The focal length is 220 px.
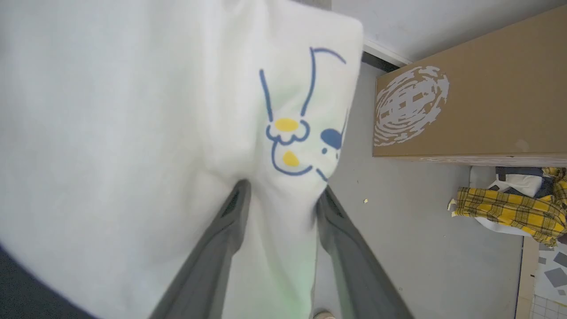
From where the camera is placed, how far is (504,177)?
63.3cm

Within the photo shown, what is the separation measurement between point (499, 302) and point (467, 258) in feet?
1.401

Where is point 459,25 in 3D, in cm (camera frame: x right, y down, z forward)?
(38.2, -28.6, 44.8)

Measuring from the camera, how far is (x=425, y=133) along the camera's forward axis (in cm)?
51.9

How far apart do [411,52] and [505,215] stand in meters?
0.567

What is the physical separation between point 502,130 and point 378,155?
0.274m

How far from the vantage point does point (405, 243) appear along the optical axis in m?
0.710

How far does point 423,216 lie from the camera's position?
74.9 cm

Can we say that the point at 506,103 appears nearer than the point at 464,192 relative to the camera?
Yes

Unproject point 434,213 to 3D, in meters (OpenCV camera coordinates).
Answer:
(0.554, 0.197, 0.776)

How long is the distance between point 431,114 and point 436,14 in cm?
20.9

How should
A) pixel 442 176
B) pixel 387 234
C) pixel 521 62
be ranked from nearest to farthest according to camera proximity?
1. pixel 521 62
2. pixel 387 234
3. pixel 442 176

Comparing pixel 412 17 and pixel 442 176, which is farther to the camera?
pixel 442 176

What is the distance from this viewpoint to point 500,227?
29.80 inches

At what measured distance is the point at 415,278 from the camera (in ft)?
2.463

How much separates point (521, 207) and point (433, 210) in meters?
0.235

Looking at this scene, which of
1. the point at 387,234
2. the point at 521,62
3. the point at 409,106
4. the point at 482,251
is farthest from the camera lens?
the point at 482,251

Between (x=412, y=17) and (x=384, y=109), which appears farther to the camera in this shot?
(x=384, y=109)

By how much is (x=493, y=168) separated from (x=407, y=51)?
482mm

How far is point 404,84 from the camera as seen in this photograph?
575 mm

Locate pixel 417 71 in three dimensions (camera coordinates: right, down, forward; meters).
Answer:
(0.347, -0.223, 0.545)

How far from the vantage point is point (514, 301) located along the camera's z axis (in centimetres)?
105.8

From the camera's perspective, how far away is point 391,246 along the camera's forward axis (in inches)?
26.82
